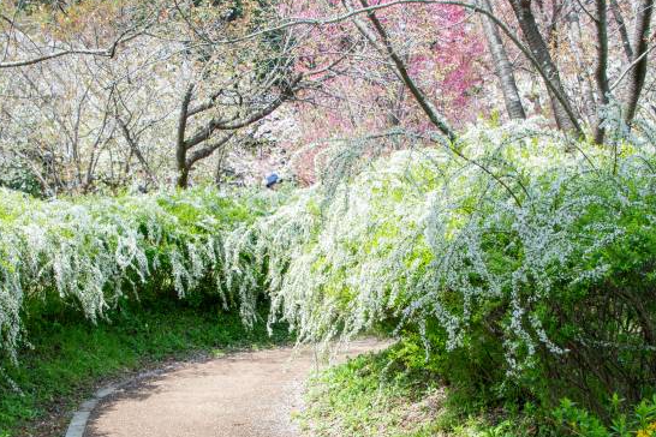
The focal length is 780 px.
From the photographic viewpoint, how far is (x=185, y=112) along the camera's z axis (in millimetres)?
12786

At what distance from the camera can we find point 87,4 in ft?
33.2

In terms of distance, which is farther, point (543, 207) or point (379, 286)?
point (379, 286)

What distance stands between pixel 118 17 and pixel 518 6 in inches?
283

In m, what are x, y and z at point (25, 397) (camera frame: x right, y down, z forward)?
(-2.65, 1.58, 6.76)

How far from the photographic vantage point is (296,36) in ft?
41.7

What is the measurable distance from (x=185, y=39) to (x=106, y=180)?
4535 millimetres

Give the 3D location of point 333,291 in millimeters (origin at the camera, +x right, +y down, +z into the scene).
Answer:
(42, 573, 6094)

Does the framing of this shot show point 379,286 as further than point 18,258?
No

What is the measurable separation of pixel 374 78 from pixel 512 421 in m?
6.87

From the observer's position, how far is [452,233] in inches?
167

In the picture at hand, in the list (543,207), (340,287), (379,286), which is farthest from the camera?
(340,287)

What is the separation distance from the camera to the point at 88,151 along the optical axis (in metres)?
14.7

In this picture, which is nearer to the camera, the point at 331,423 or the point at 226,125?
the point at 331,423

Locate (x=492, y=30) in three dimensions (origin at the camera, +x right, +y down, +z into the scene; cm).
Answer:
(167, -190, 816)

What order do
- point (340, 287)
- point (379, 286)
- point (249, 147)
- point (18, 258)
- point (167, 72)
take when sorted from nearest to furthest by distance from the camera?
point (379, 286) < point (340, 287) < point (18, 258) < point (167, 72) < point (249, 147)

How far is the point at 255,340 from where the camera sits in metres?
10.5

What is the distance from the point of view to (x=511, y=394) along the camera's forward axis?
5.07m

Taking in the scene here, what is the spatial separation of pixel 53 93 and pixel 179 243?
4338 mm

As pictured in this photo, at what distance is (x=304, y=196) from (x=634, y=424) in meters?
5.26

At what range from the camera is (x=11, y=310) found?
6489 mm

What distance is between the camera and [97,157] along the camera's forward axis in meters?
14.1

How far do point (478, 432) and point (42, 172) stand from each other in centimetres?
1211
